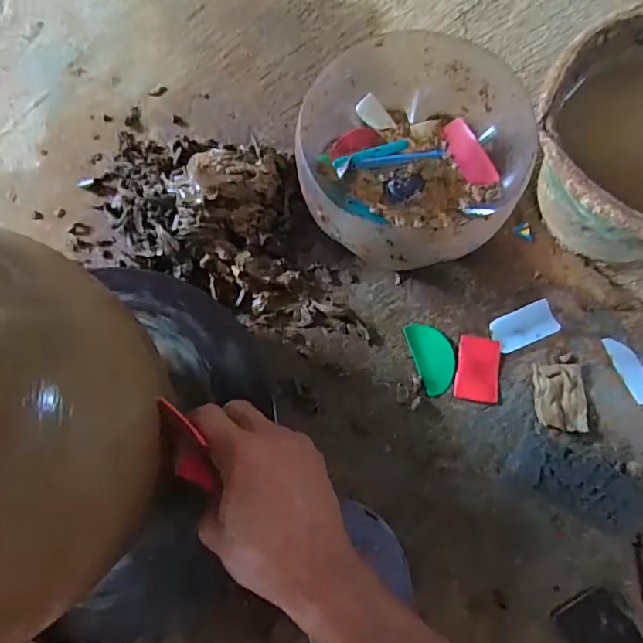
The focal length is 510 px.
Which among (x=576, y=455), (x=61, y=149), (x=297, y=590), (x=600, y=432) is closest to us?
(x=297, y=590)

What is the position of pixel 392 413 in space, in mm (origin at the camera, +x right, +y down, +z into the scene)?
(80, 102, 563)

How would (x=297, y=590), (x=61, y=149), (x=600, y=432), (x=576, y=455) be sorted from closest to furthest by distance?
1. (x=297, y=590)
2. (x=576, y=455)
3. (x=600, y=432)
4. (x=61, y=149)

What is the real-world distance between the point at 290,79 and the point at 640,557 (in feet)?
2.280

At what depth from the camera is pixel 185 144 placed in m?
0.634

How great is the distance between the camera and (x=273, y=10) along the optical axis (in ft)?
2.330

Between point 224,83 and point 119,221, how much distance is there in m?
0.241

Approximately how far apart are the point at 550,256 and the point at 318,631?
0.492 metres

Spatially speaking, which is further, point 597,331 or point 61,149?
point 61,149

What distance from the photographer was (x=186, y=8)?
71.8 centimetres

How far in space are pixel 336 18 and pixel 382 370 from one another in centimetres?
49.7

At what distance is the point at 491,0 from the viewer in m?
0.710

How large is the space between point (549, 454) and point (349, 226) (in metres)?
0.299

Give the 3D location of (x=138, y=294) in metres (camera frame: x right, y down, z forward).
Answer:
(-0.187, -0.027, 0.516)

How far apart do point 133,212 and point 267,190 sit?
166 millimetres

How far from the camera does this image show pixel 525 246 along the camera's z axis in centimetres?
60.8

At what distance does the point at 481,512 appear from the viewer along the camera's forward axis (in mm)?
536

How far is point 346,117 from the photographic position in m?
0.623

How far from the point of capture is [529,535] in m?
0.531

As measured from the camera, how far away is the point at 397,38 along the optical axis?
56.0 cm

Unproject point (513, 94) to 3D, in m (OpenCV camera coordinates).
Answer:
(0.211, -0.249, 0.555)

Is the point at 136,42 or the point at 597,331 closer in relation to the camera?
the point at 597,331
